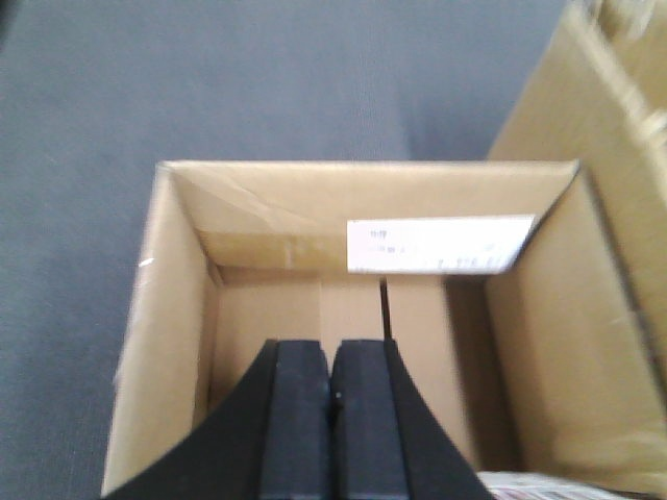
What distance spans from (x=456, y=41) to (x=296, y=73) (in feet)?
0.618

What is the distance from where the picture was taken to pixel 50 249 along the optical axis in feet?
1.297

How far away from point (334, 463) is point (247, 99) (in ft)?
1.517

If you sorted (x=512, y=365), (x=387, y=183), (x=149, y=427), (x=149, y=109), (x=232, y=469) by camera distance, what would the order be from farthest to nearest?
(x=149, y=109)
(x=512, y=365)
(x=387, y=183)
(x=149, y=427)
(x=232, y=469)

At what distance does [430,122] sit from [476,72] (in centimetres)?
9.6

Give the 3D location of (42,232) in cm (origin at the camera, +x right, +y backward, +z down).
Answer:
(-21.7, -40.3, 0.4)

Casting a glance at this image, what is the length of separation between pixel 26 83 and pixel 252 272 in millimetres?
320

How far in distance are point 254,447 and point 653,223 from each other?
0.206 metres

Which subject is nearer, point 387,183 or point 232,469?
point 232,469

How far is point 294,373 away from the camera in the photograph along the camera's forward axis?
0.093 metres

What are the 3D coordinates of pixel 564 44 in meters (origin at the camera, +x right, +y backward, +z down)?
(0.128, -0.273, -0.096)

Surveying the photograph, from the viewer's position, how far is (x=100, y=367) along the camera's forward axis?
1.150ft

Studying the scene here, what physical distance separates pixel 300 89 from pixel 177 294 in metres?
0.316

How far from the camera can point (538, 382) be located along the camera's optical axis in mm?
292

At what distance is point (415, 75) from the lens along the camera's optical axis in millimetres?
534

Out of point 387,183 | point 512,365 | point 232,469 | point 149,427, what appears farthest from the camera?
point 512,365

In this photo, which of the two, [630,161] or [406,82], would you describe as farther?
[406,82]

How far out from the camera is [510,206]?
10.62 inches

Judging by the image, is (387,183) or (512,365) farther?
(512,365)

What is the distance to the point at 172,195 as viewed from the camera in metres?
0.254

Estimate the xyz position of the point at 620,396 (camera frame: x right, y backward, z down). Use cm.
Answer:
(12.9, -22.4, 7.3)

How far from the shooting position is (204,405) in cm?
31.0

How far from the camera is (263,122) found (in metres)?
0.487
